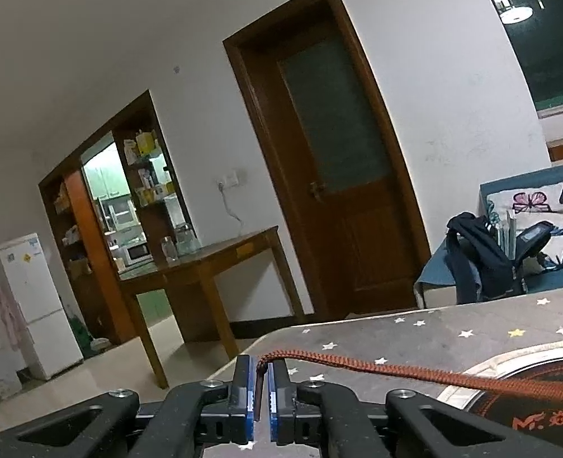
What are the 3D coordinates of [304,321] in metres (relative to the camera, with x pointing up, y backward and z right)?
(-0.631, -2.791, 0.163)

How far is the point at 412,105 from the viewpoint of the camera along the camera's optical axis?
2.107 meters

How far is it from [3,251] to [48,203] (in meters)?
1.095

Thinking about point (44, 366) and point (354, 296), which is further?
point (44, 366)

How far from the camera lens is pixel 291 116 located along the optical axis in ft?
9.086

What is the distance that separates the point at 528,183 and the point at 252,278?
76.29 inches

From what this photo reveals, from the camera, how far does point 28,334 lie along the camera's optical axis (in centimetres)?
348.3

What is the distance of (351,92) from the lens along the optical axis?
8.277 ft

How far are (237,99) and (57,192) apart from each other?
287.6 cm

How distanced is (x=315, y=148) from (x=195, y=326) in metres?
1.742

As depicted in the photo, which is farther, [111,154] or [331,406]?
[111,154]

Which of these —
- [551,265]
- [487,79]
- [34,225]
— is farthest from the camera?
[34,225]

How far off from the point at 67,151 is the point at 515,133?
156.38 inches

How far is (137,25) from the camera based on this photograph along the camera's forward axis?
2.851 metres

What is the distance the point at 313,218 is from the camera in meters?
2.752

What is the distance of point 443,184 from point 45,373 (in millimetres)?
3883

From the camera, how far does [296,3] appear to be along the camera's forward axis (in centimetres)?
227.4

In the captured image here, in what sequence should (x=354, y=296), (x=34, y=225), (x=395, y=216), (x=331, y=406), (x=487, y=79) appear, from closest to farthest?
(x=331, y=406) < (x=487, y=79) < (x=395, y=216) < (x=354, y=296) < (x=34, y=225)

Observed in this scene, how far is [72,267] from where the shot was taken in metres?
4.401

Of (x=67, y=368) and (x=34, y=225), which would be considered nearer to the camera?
(x=67, y=368)

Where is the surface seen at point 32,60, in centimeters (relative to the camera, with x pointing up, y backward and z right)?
(137.1, -262.9, -190.6)

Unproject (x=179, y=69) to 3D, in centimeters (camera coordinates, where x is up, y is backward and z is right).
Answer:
(119.5, -286.7, -73.5)

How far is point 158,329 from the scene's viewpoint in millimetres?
4114
